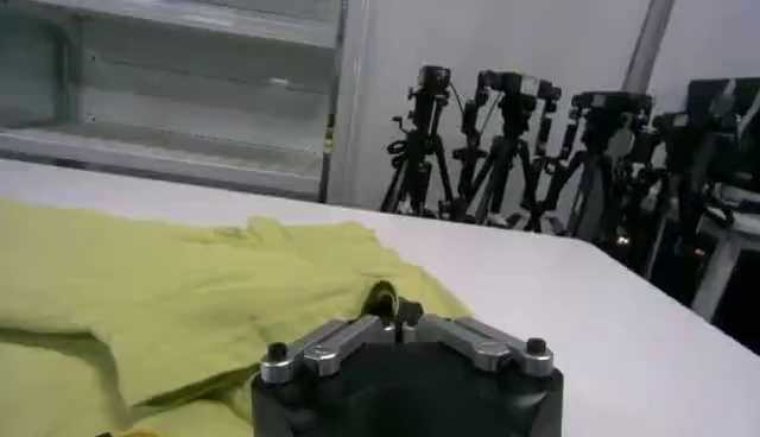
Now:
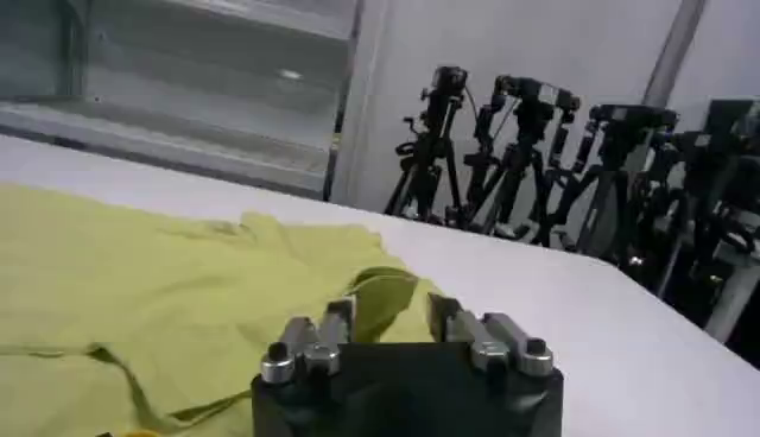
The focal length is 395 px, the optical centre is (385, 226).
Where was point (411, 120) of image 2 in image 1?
[400, 119]
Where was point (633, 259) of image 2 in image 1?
[620, 239]
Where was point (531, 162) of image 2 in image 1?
[518, 152]
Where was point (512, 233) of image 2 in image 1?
[504, 221]
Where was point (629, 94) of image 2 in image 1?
[610, 81]
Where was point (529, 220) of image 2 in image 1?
[520, 208]
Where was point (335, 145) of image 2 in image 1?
[328, 148]
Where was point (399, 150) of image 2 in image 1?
[390, 149]
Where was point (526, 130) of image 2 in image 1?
[511, 121]
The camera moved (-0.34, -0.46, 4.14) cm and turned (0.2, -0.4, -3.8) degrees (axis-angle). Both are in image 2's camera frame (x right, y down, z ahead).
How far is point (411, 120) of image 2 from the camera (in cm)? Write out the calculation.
In image 1: (400, 119)
Lens distortion: small
Corrected for the turn = (400, 119) rotated by (-0.2, 0.4, 3.8) degrees = (410, 122)
Parallax in y = 122 − 120 = 2 px, too small to triangulate
Depth by eye ≈ 114.3 cm
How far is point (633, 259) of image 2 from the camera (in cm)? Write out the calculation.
In image 1: (620, 239)
Lens distortion: small
Corrected for the turn = (620, 239) rotated by (-0.2, 0.4, 3.8) degrees = (622, 256)
Parallax in x = 622 − 633 = -11 px
Pixels from centre = 622 − 385 = 237 px
Depth = (focal length × move right − pixels from centre × move ahead) / parallax = (395 × (-0.34) − 237 × 4.14) / (-11) = (-134.3 − 981.18) / (-11) = -1115.48 / (-11) = 101.4 cm
